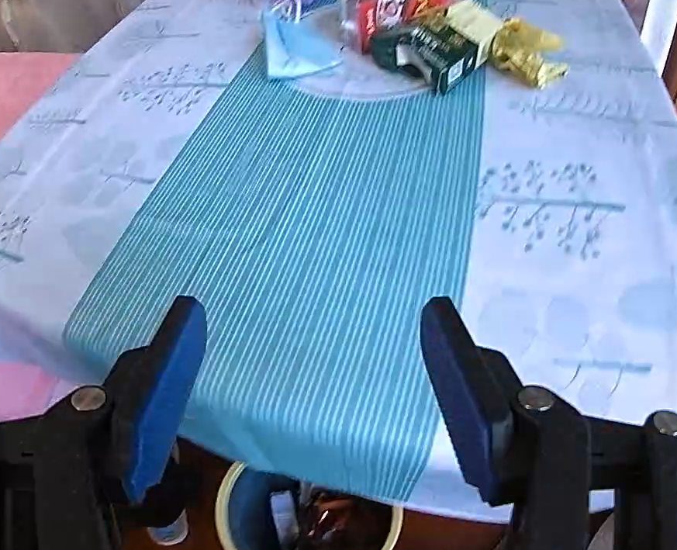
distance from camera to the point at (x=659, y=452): 69 millimeters
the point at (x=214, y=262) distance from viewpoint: 302 millimeters
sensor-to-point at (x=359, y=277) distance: 286 millimeters
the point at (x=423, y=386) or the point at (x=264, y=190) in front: the point at (x=423, y=386)
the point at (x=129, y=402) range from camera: 83 millimeters
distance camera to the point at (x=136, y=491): 73 millimeters
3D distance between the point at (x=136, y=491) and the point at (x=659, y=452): 93 millimeters
